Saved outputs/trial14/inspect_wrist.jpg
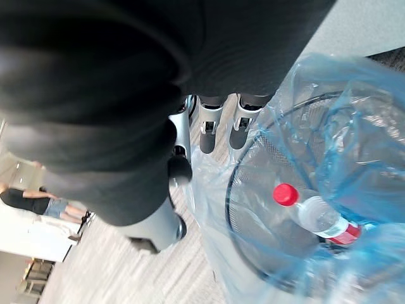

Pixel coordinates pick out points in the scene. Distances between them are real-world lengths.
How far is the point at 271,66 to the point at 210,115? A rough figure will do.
0.07 metres
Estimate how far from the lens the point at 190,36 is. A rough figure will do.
0.05 metres
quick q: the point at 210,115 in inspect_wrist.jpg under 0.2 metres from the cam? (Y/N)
Y
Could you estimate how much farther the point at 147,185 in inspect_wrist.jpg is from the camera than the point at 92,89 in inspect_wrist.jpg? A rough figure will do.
0.02 metres
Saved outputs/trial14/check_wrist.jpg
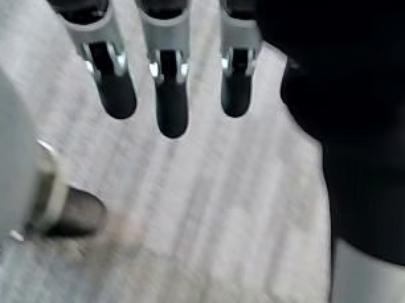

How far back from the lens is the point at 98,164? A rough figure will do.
0.54 metres
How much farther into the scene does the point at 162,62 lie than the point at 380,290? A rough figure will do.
0.08 metres
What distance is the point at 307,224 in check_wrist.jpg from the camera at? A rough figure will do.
0.63 metres
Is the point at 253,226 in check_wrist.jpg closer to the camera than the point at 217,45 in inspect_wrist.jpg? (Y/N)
N
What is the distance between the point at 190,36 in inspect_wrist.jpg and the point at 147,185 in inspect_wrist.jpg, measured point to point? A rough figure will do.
0.05 metres
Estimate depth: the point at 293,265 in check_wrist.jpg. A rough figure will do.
0.60 metres
